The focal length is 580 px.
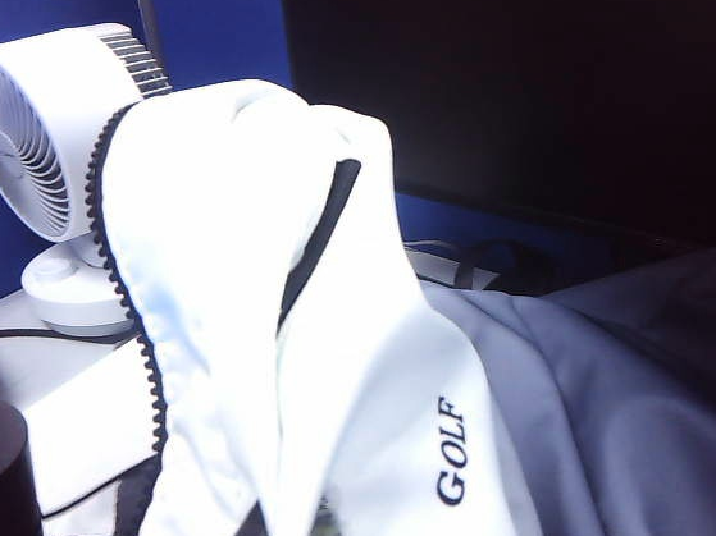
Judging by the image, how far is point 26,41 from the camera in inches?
21.69

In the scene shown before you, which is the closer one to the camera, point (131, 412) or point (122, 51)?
point (131, 412)

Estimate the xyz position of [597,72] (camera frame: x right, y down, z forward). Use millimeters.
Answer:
(140, -115, 348)

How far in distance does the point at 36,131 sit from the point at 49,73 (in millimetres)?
54

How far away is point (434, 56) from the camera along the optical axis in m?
0.402

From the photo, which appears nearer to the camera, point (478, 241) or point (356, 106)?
point (356, 106)

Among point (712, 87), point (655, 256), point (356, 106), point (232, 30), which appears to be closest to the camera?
point (712, 87)

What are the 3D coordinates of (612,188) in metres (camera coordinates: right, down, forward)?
(0.163, -0.051, 0.378)

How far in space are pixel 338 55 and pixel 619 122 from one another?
20.7 cm

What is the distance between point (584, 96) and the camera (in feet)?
1.179

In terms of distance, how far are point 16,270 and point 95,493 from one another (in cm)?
42.0

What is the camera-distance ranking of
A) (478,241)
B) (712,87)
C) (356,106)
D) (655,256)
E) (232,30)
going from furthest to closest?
1. (232,30)
2. (478,241)
3. (356,106)
4. (655,256)
5. (712,87)

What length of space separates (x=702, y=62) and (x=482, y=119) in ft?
0.436

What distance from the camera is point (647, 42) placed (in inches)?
12.83

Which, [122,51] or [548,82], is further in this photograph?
[122,51]

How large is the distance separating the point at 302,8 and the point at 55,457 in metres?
0.389

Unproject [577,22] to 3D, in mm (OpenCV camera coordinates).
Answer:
(126, -141, 341)

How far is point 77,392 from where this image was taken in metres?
0.499

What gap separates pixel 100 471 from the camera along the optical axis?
0.426 metres

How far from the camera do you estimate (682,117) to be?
1.098 feet

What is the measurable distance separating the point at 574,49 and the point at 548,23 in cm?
2.1

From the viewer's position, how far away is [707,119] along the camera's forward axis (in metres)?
0.328

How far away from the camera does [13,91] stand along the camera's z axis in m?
0.535
